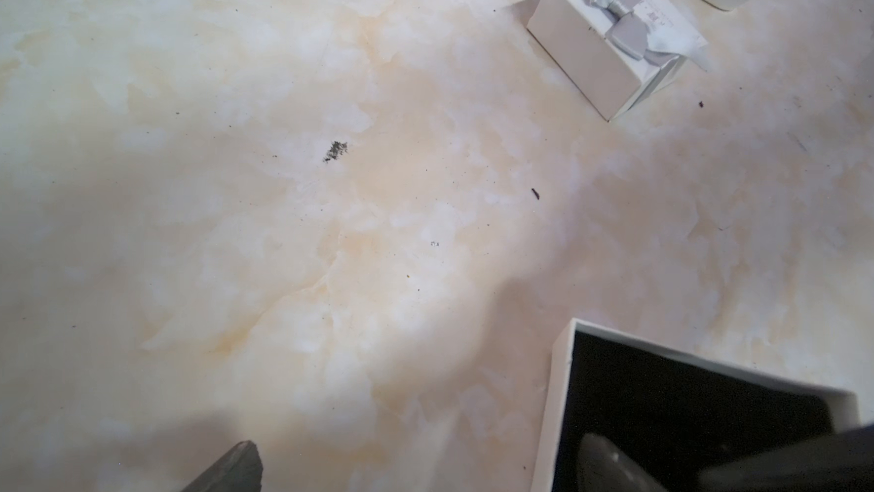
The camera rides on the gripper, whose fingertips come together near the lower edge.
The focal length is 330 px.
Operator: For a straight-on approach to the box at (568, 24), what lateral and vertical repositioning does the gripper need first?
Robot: Right by 8.6 centimeters, up by 12.0 centimeters.
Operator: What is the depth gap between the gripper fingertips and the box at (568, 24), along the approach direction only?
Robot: 16.4 centimeters.
